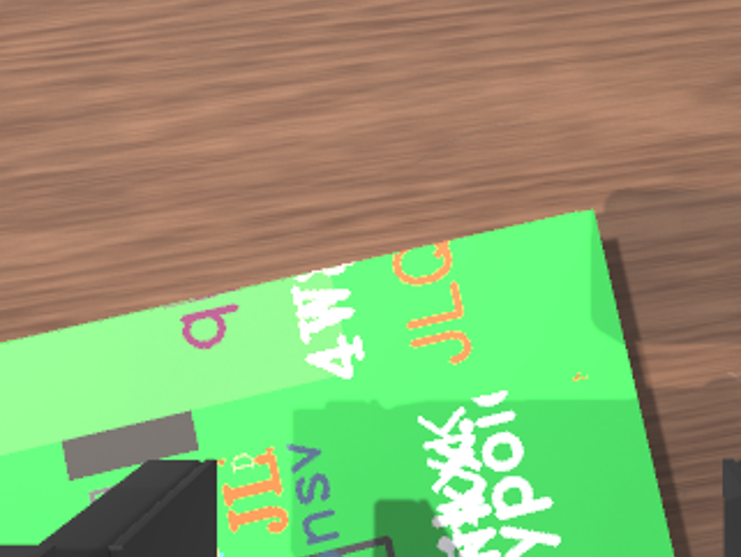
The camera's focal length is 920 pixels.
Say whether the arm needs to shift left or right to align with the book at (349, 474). left
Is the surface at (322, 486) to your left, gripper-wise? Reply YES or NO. YES
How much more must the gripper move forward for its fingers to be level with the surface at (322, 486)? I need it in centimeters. 8.4
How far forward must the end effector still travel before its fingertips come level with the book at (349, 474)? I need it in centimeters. 8.5
